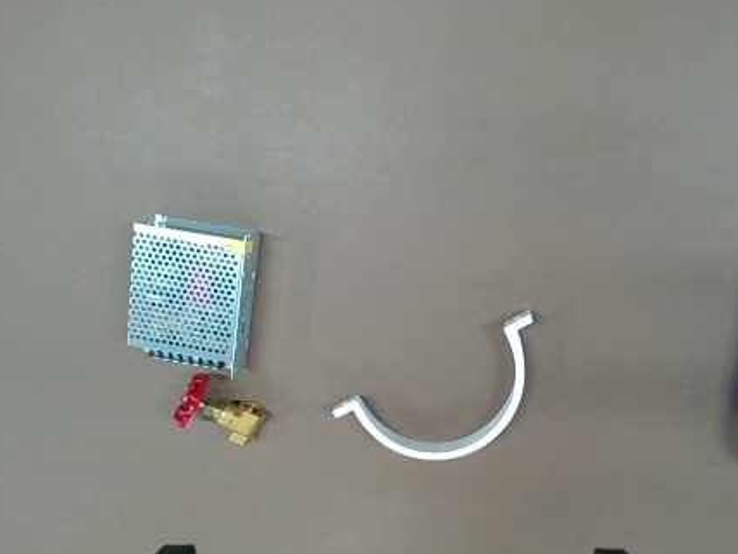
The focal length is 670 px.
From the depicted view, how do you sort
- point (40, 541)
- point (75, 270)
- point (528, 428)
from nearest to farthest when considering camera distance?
point (528, 428) < point (75, 270) < point (40, 541)

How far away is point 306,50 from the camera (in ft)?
1.936

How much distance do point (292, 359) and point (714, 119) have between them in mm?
423

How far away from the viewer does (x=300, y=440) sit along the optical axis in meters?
0.638

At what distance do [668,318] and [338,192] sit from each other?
31.1 centimetres

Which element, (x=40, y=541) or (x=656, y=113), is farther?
(x=40, y=541)

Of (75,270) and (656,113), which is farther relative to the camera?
(75,270)

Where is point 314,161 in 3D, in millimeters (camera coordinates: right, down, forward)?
(-46, -100, 601)

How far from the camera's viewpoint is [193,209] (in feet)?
2.052

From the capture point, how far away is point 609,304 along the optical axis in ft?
1.878

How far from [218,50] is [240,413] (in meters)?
0.319

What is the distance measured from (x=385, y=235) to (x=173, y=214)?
0.194 m

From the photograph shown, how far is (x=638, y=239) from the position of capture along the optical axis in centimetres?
56.1

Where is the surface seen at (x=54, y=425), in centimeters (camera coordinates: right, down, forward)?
(-30.9, 14.8, 68.0)

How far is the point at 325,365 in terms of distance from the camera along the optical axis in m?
0.624

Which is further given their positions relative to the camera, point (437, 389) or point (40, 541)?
point (40, 541)

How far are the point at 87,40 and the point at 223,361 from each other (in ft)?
0.991

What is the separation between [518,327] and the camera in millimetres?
567

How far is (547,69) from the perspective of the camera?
0.557m

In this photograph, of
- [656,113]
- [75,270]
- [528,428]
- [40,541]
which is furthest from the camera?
[40,541]

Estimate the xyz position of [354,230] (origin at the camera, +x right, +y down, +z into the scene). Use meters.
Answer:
(-0.012, -0.040, 0.603)

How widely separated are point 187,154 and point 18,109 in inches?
6.25

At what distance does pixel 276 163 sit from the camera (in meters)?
0.607
